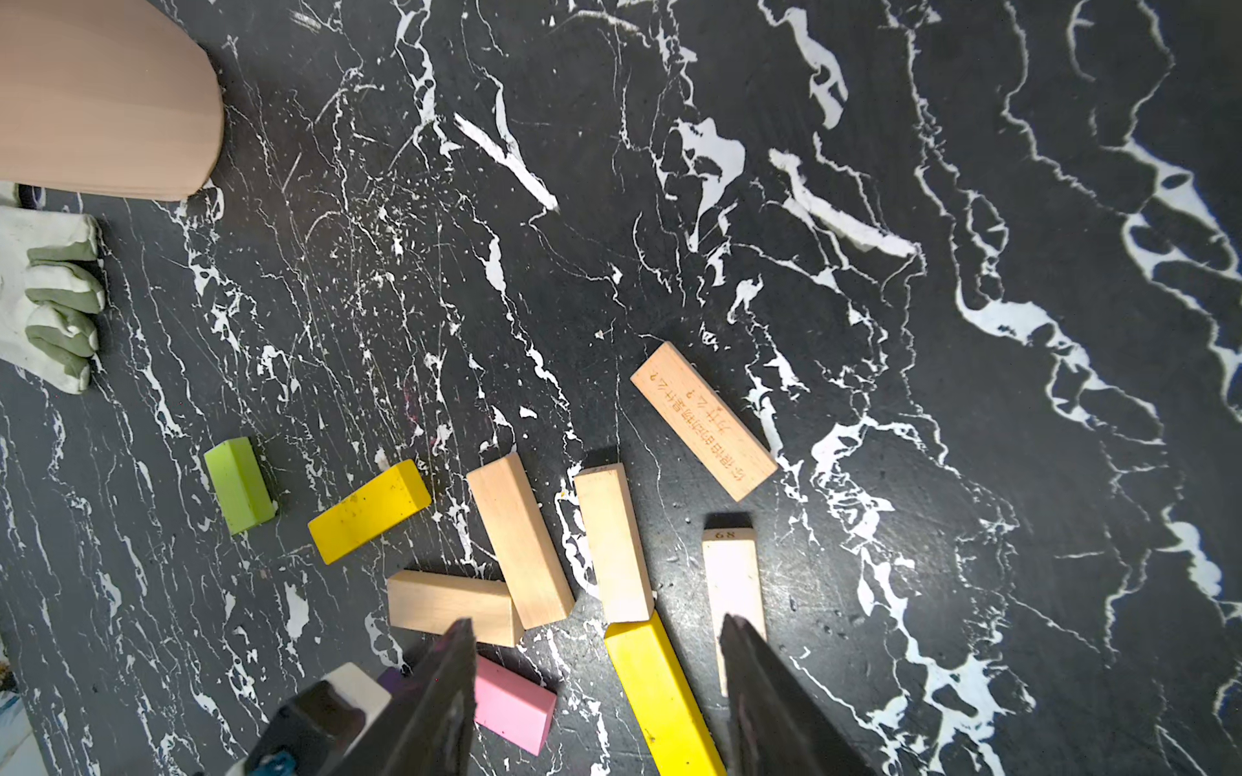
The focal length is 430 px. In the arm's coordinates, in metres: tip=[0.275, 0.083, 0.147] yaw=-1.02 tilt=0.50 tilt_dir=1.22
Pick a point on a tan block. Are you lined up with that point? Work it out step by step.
Tan block: pixel (739, 462)
Spot straight below the gripper: (690, 477)
Error right in the picture ~ 0.024 m
Error up in the picture ~ 0.012 m
Picture right, in the arm's axes = (cos(yaw), sin(yaw)) = (cos(-1.02), sin(-1.02)) = (0.523, -0.852)
Picture up, in the arm's axes = (-sin(yaw), cos(yaw)) = (0.852, 0.523)
Move = error right * picture right + error up * picture up = 0.024 * (0.523, -0.852) + 0.012 * (0.852, 0.523) = (0.023, -0.014) m
New position = tip + move = (0.275, 0.083) + (0.023, -0.014) = (0.298, 0.069) m
Length of the move = sqrt(0.023**2 + (-0.014)**2) = 0.027 m
Lined up (within 0.02 m)? 0.027 >= 0.02, so no
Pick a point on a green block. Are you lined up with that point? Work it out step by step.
Green block: pixel (248, 507)
Spot straight below the gripper: (690, 477)
Error right in the picture ~ -0.308 m
Error up in the picture ~ -0.044 m
Picture right, in the arm's axes = (cos(yaw), sin(yaw)) = (cos(-1.02), sin(-1.02)) = (0.523, -0.852)
Picture up, in the arm's axes = (-sin(yaw), cos(yaw)) = (0.852, 0.523)
Move = error right * picture right + error up * picture up = -0.308 * (0.523, -0.852) + (-0.044) * (0.852, 0.523) = (-0.199, 0.239) m
New position = tip + move = (0.275, 0.083) + (-0.199, 0.239) = (0.076, 0.322) m
Length of the move = sqrt((-0.199)**2 + 0.239**2) = 0.311 m
Lined up (within 0.02 m)? 0.311 >= 0.02, so no
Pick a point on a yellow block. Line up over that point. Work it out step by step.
Yellow block: pixel (640, 650)
Spot straight below the gripper: (690, 477)
Error right in the picture ~ -0.022 m
Error up in the picture ~ -0.085 m
Picture right, in the arm's axes = (cos(yaw), sin(yaw)) = (cos(-1.02), sin(-1.02)) = (0.523, -0.852)
Picture up, in the arm's axes = (-sin(yaw), cos(yaw)) = (0.852, 0.523)
Move = error right * picture right + error up * picture up = -0.022 * (0.523, -0.852) + (-0.085) * (0.852, 0.523) = (-0.084, -0.026) m
New position = tip + move = (0.275, 0.083) + (-0.084, -0.026) = (0.191, 0.057) m
Length of the move = sqrt((-0.084)**2 + (-0.026)**2) = 0.088 m
Lined up before moving (within 0.02 m)? 0.088 >= 0.02, so no
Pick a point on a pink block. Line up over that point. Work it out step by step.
Pink block: pixel (515, 704)
Spot straight below the gripper: (690, 477)
Error right in the picture ~ -0.096 m
Error up in the picture ~ -0.132 m
Picture right, in the arm's axes = (cos(yaw), sin(yaw)) = (cos(-1.02), sin(-1.02)) = (0.523, -0.852)
Picture up, in the arm's axes = (-sin(yaw), cos(yaw)) = (0.852, 0.523)
Move = error right * picture right + error up * picture up = -0.096 * (0.523, -0.852) + (-0.132) * (0.852, 0.523) = (-0.163, 0.013) m
New position = tip + move = (0.275, 0.083) + (-0.163, 0.013) = (0.112, 0.096) m
Length of the move = sqrt((-0.163)**2 + 0.013**2) = 0.164 m
Lined up before moving (within 0.02 m)? 0.164 >= 0.02, so no
